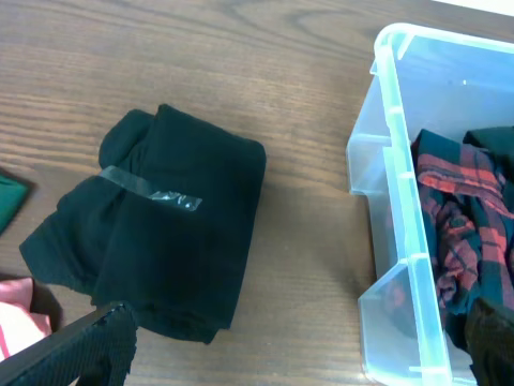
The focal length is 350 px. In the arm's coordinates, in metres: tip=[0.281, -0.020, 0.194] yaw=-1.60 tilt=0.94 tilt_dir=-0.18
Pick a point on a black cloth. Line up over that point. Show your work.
Black cloth: pixel (147, 253)
Spot straight below the gripper: (237, 351)
Gap right in the picture ≈ -0.072 m
Gap up in the picture ≈ 0.059 m
Picture right, in the arm's axes = (cos(yaw), sin(yaw)) = (cos(-1.60), sin(-1.60)) = (-0.029, -1.000)
Picture up, in the arm's axes = (-sin(yaw), cos(yaw)) = (1.000, -0.029)
Move = gap right × picture right + gap up × picture up = -0.072 × (-0.029, -1.000) + 0.059 × (1.000, -0.029) = (0.061, 0.070) m
Target = tip + move = (0.281, -0.020) + (0.061, 0.070) = (0.342, 0.050) m
Length of the move = √(0.061² + 0.070²) = 0.093 m
Lined up to begin with (within 0.02 m)? 0.093 ≥ 0.02, so no
